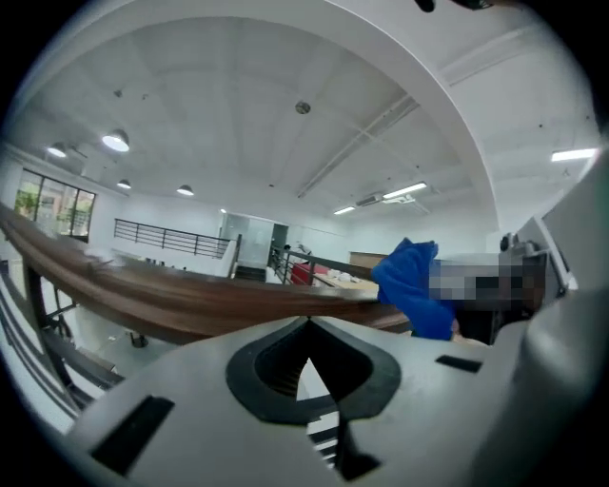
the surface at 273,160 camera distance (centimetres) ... 412.9
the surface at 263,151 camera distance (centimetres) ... 371.7
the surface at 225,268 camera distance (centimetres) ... 392.8
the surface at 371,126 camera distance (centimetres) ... 205.0
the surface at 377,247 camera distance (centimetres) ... 560.1
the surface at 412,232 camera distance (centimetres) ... 421.2
